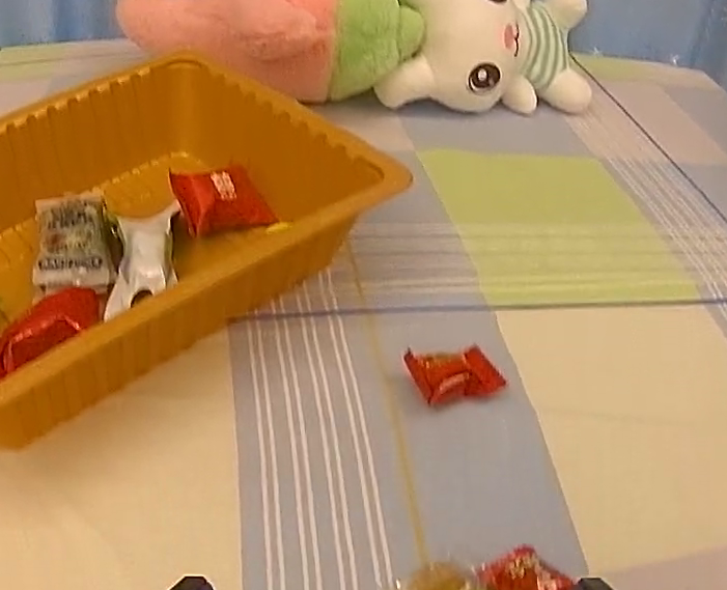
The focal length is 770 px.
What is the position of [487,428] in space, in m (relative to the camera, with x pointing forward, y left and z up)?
(0.369, -0.060, -0.064)

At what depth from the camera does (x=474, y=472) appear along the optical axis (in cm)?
34.8

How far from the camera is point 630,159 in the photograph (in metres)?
0.602

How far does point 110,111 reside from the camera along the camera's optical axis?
1.558ft

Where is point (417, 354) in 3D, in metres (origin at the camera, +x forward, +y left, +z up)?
(0.406, -0.028, -0.031)

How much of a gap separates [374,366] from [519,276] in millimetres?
122

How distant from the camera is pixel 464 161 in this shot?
0.567 meters

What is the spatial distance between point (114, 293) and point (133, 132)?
6.18 inches

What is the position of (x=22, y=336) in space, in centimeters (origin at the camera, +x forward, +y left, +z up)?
(34.9, 16.5, -1.6)

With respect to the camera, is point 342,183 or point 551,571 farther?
point 342,183

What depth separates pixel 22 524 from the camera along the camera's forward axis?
0.993 feet

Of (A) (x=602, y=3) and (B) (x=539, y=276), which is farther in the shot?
(A) (x=602, y=3)

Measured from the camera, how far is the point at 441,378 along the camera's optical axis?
0.371m

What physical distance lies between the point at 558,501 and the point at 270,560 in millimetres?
134

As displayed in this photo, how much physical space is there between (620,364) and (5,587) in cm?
33.2

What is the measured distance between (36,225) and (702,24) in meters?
0.762

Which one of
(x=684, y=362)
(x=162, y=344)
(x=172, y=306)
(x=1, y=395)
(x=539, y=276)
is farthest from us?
(x=539, y=276)

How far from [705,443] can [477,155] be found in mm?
288

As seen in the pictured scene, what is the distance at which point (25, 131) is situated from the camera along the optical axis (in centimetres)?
43.8

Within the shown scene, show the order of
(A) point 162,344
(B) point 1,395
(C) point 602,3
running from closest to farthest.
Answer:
1. (B) point 1,395
2. (A) point 162,344
3. (C) point 602,3

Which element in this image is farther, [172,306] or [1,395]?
[172,306]

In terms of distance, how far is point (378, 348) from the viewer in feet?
1.331

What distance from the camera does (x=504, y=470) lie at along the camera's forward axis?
35.0cm
